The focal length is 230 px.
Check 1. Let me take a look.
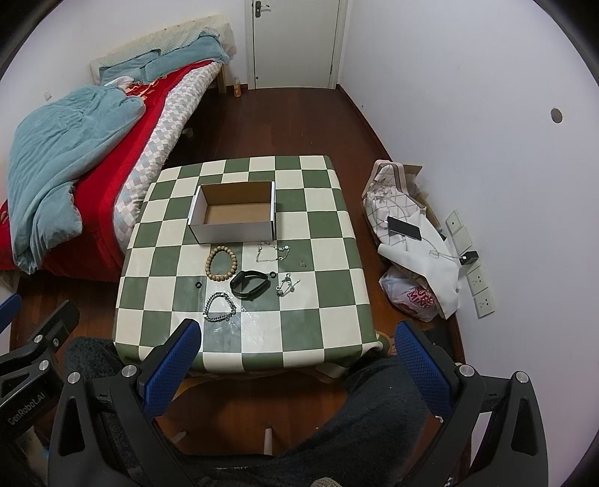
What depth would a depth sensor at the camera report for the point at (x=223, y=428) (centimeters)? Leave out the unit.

62.4

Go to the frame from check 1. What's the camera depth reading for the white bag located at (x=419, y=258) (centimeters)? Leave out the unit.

73.3

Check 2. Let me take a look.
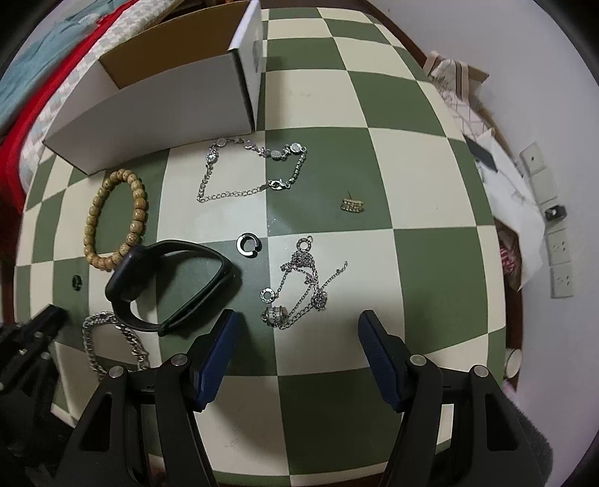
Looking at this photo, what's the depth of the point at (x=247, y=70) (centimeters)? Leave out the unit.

9.9

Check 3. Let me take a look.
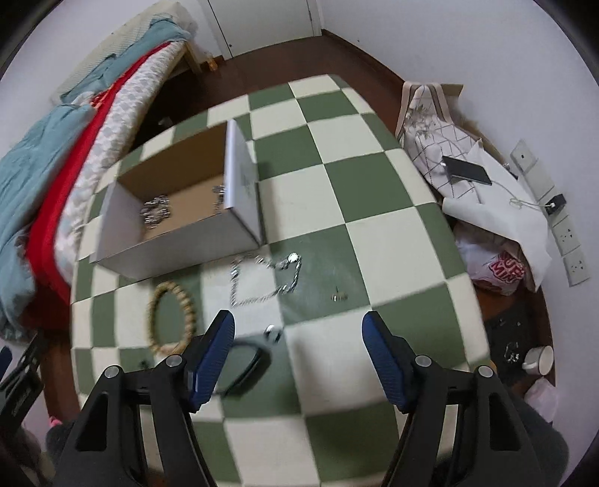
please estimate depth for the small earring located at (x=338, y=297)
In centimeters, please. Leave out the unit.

19.1

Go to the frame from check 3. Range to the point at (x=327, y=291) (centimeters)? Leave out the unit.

19.4

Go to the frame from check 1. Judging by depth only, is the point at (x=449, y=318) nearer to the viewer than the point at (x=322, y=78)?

yes

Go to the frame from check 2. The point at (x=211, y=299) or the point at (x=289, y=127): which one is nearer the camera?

point at (x=211, y=299)

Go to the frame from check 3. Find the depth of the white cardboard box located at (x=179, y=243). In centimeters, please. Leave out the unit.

18.1

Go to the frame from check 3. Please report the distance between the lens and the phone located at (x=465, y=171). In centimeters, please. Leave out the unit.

46.4

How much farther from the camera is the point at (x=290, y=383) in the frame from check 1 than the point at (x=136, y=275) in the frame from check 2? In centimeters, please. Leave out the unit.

62.9

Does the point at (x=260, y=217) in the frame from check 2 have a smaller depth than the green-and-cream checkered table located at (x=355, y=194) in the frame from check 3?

yes

